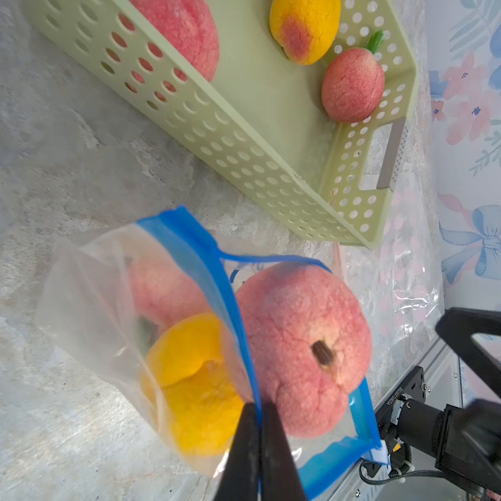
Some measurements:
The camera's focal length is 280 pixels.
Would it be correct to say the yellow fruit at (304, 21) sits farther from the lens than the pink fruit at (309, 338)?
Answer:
yes
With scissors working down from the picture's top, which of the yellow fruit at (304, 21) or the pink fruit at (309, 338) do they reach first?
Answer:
the yellow fruit
